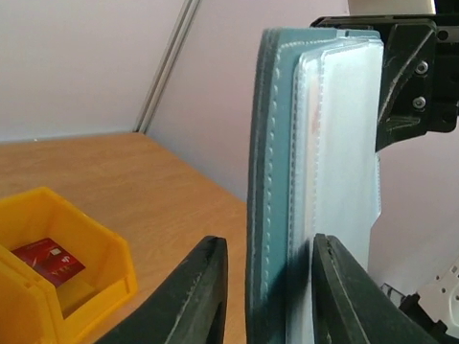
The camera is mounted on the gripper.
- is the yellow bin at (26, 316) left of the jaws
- yes
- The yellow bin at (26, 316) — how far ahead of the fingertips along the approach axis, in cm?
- The fingertips would draw level with the yellow bin at (26, 316) after a forward move of 15.5 cm.
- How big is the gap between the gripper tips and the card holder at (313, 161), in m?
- The card holder at (313, 161) sits 0.027 m from the gripper's fingertips.
